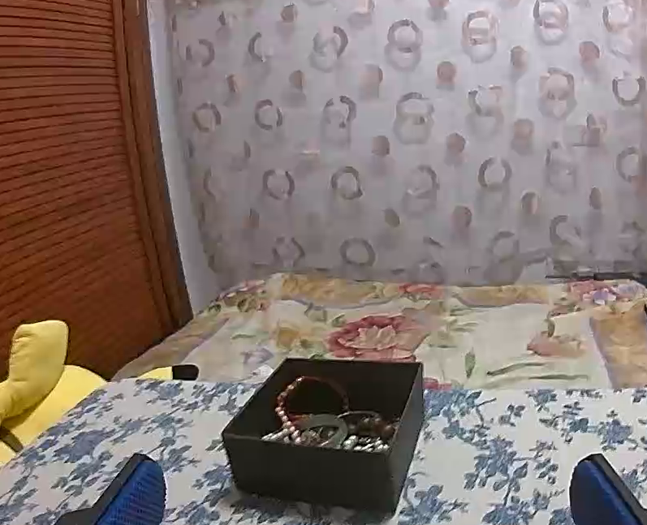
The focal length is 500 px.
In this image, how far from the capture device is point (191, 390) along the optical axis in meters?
0.532

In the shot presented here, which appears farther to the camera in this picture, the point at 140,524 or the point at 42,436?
the point at 42,436

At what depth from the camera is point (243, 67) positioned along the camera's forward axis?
2184 millimetres

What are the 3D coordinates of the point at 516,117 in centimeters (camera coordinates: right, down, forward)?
(79.3, -62.9, 193.4)

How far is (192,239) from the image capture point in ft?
8.147

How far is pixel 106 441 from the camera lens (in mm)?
446

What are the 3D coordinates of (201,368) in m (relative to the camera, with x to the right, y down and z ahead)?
(-0.281, 0.237, 1.104)

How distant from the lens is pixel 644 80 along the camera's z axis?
1694mm

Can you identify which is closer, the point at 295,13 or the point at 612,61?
the point at 612,61

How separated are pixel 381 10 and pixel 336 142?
62.9cm

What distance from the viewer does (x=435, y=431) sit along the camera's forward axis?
1.313 ft

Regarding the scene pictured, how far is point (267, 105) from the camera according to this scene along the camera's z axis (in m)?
2.204

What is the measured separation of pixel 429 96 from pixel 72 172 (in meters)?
1.464

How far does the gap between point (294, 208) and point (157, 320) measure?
1025 mm

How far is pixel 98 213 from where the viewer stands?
4.007 feet

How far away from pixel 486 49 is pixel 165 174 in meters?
1.553

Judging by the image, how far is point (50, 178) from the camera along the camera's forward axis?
41.32 inches

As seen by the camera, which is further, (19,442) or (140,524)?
(19,442)

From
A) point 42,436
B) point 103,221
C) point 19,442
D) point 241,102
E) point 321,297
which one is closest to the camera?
point 42,436

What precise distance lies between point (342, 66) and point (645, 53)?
4.318 feet

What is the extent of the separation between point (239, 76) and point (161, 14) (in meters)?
0.584

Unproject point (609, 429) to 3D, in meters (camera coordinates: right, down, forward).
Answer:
(0.240, 0.136, 0.354)

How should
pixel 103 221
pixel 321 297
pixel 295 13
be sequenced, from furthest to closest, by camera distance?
pixel 295 13 > pixel 321 297 > pixel 103 221
